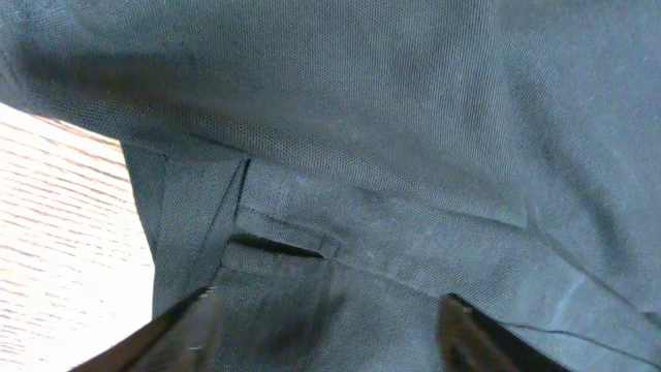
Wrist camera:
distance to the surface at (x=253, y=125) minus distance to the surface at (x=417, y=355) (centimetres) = -4
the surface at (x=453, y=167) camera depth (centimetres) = 14
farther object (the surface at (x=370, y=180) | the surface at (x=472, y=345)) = surface at (x=370, y=180)
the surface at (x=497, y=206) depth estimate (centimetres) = 14
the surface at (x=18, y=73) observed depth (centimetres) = 11
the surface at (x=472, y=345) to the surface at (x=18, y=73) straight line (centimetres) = 16
